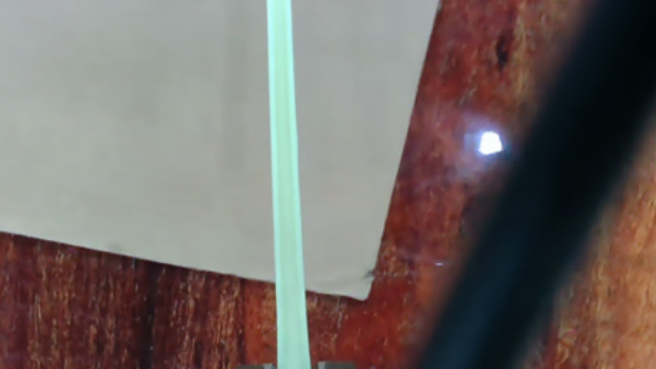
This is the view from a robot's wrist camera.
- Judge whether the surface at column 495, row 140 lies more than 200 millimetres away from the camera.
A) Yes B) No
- A)
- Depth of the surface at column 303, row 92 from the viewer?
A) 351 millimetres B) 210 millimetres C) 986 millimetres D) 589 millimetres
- A)
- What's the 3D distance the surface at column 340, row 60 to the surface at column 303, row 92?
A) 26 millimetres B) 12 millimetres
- A)
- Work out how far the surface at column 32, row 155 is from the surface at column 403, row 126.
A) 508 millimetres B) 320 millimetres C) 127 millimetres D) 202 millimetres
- D)
